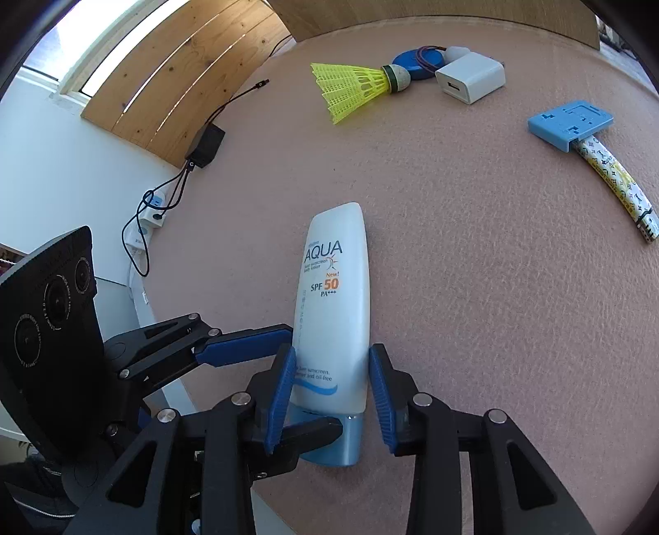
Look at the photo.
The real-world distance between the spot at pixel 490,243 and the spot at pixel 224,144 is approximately 38.0 cm.
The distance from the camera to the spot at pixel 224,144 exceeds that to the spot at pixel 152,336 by 19.6 cm.
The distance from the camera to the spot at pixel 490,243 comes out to 11.4 cm.
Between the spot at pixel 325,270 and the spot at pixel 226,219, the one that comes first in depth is the spot at pixel 325,270.
